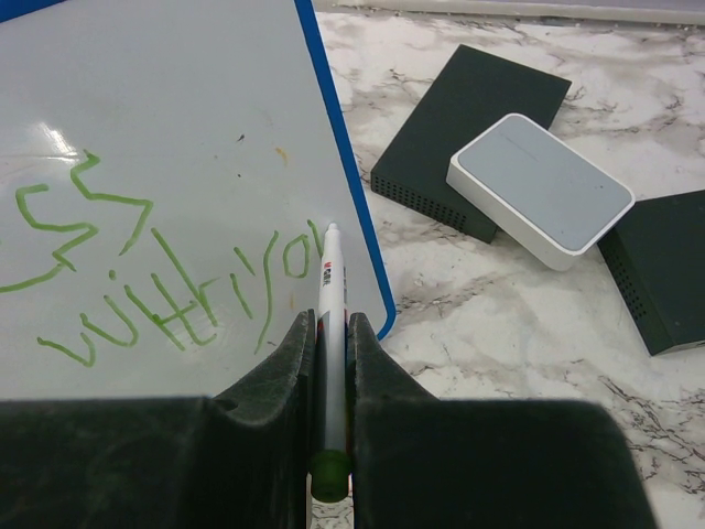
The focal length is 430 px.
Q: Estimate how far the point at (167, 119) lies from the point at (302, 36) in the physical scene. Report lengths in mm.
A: 56 millimetres
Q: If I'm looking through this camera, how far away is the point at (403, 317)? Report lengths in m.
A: 0.29 metres
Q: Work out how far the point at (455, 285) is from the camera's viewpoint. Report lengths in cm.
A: 30 centimetres
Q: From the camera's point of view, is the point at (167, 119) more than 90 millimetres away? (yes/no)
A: yes
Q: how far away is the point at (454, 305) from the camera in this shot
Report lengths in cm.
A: 29 centimetres
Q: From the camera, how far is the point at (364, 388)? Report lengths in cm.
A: 9 centimetres
